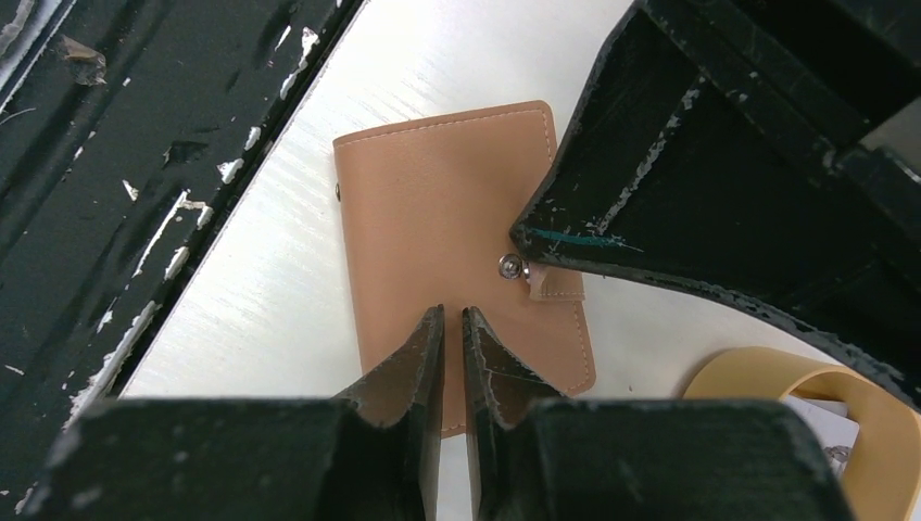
How far would the fingers have to move in a straight line to touch the card holder at [439, 174]?
A. 1.3 in
B. 0.6 in
C. 1.8 in
D. 0.9 in
C
